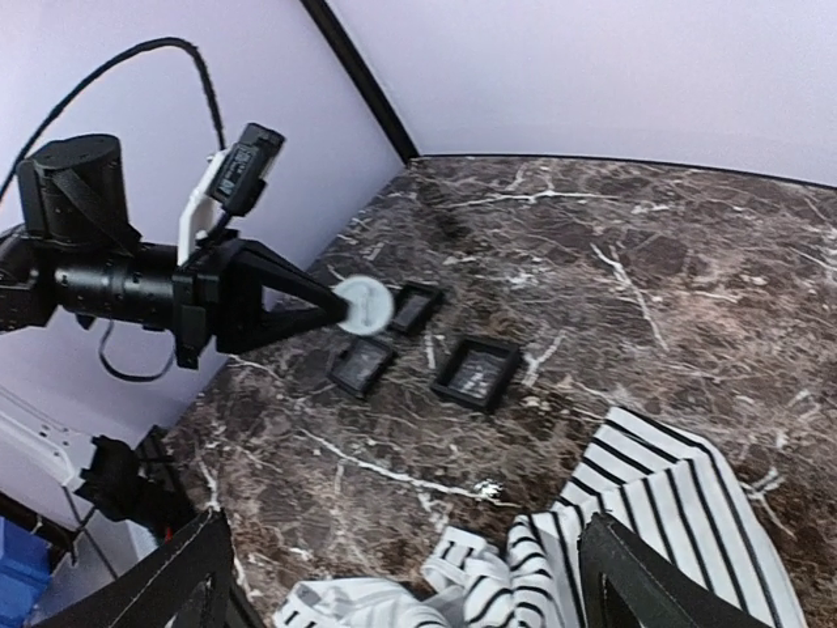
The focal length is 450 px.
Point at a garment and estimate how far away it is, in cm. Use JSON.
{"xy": [654, 523], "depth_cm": 26.6}
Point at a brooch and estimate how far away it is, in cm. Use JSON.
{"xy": [361, 304], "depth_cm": 28.2}
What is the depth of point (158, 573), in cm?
6.2
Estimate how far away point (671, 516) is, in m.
0.26
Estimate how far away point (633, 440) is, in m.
0.31
